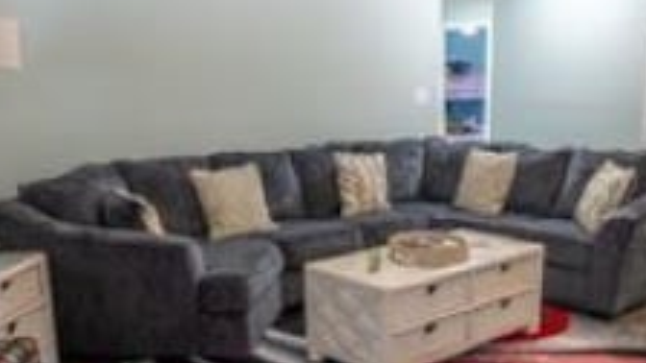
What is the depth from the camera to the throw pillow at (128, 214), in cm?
362.5
